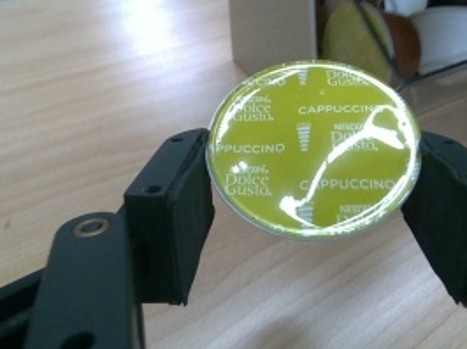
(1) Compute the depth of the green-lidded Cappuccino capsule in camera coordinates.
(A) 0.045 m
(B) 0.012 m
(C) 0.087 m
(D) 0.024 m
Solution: C
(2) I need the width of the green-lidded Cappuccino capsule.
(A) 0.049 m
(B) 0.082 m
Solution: A
